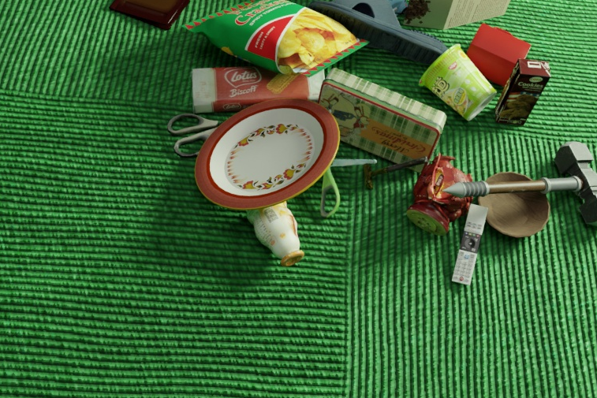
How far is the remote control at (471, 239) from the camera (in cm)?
110.7
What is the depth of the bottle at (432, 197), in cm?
111.7
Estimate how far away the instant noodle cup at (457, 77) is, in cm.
125.3
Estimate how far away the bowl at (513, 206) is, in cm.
116.1
